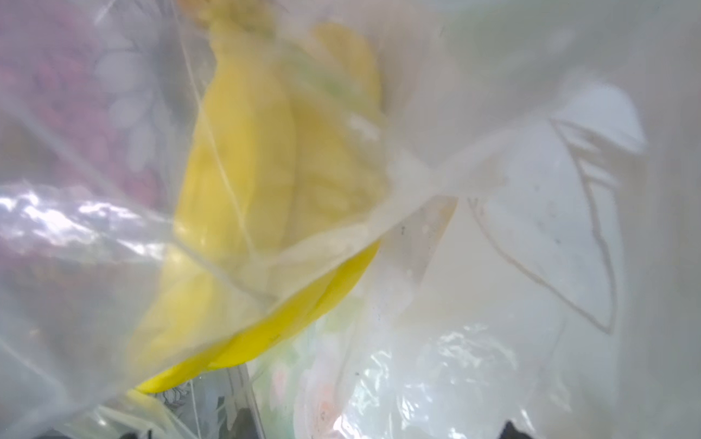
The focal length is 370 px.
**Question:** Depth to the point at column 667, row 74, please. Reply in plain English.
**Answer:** It's about 15.5 centimetres away.

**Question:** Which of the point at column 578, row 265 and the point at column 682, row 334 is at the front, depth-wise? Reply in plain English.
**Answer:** That's the point at column 682, row 334.

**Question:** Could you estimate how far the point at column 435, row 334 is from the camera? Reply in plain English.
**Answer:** Maybe 21.2 centimetres.

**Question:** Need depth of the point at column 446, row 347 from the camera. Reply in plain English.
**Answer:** 20.5 centimetres, roughly.

